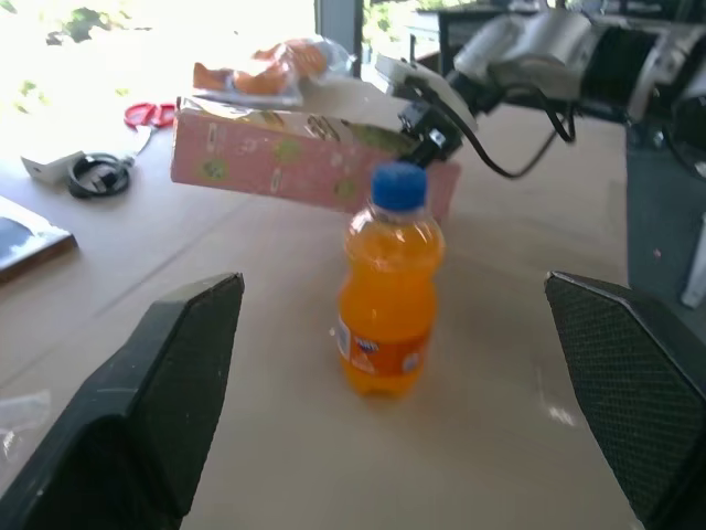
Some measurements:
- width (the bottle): 1.9 in
